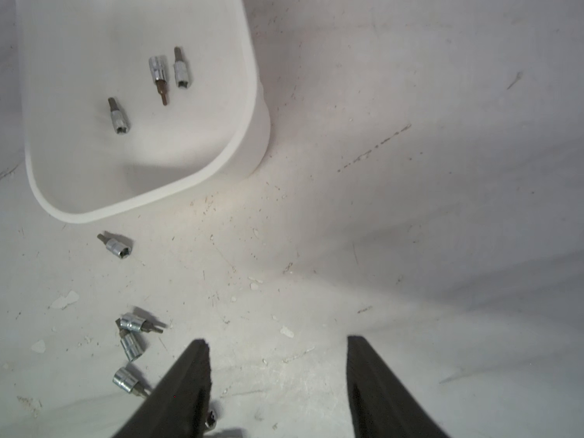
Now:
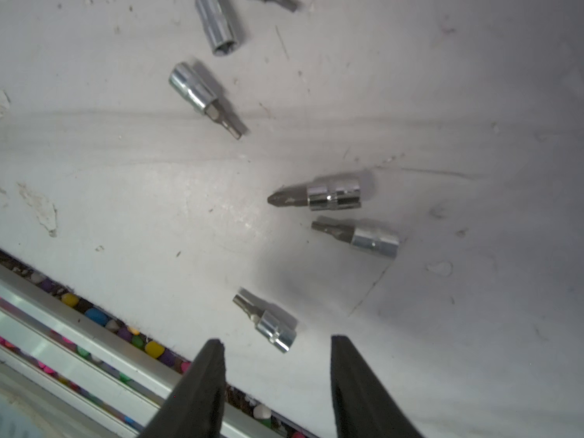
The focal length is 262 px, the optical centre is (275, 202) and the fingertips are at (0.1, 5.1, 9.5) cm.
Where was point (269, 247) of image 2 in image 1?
out of view
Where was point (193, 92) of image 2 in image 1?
[124, 384]
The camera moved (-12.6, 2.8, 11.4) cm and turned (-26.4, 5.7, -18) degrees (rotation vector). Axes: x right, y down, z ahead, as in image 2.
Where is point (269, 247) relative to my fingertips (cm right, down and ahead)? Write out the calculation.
In image 1: out of view, so can't triangulate
Depth by eye: about 12.2 cm
Right of the camera = (x - centre x) * depth / focal length = (269 - 275) * 12.2 / 262 = -0.3 cm
Down from the camera = (y - centre y) * depth / focal length = (247 - 202) * 12.2 / 262 = 2.1 cm
Offset = (right, down, depth) - fingertips = (-0.3, 2.1, 12.2) - (0.1, 5.1, 9.5) = (-0.4, -3.0, 2.7) cm
Would closing now pinch that exact spot? no
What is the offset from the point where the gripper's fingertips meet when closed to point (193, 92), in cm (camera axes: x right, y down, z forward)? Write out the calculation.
In image 1: (124, 384)
Lens distortion: small
With the camera's turn undone = (124, 384) rotated by (26.4, -5.7, 18) degrees = (85, 197)
Disparity in x = 85 - 193 = -108 px
Pixels from centre = 85 - 275 = -190 px
Depth = (focal length * move right - pixels from centre * move ahead) / disparity = (262 * (-12.6) - (-190) * 11.4) / (-108) = (-3301.2 - (-2166)) / (-108) = -1135.2 / (-108) = 10.5 cm
Right of the camera: about -3.3 cm
Down from the camera: about -4.1 cm
Offset = (right, down, depth) - fingertips = (-3.3, -4.1, 10.5) - (0.1, 5.1, 9.5) = (-3.4, -9.2, 1.0) cm
Would closing now pinch that exact spot? no
